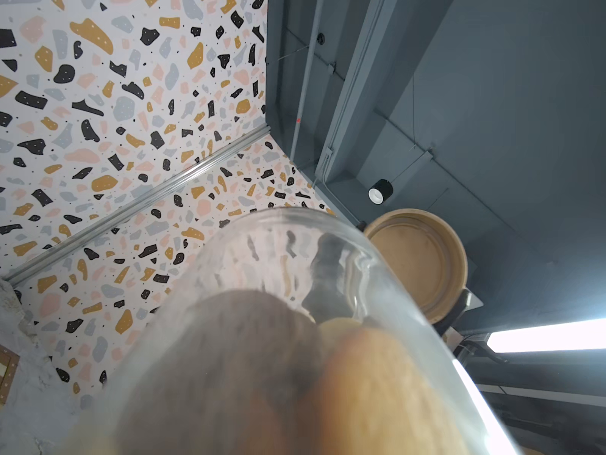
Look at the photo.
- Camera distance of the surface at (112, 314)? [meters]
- 0.691 meters
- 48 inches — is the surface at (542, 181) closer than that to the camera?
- no
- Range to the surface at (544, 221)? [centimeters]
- 213.0 centimeters
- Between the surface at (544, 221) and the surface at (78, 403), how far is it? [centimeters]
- 297.7 centimeters
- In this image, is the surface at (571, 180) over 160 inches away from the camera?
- no
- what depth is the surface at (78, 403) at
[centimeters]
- 59.7 centimeters
